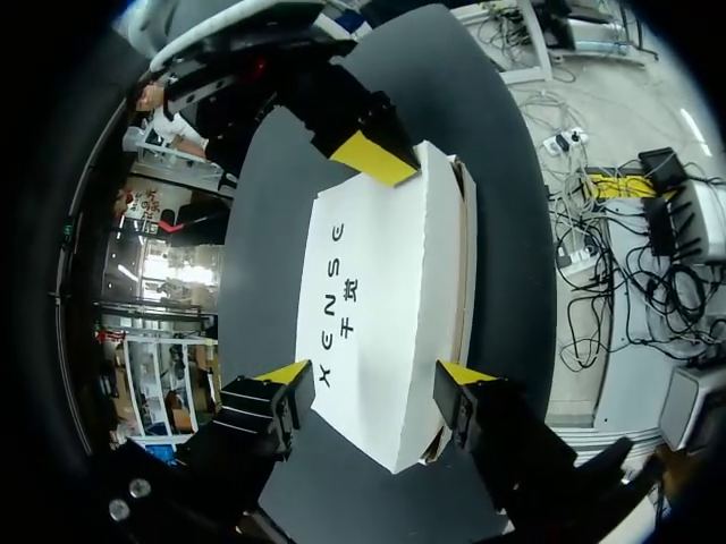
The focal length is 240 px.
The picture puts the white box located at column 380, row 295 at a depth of 0.139 meters.
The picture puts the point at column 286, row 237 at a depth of 0.342 meters.
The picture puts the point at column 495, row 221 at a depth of 0.155 meters.
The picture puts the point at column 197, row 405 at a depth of 2.082 meters.
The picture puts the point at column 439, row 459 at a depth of 0.155 meters.
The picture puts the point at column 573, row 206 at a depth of 0.621 meters.
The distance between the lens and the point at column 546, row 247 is 0.130 meters.
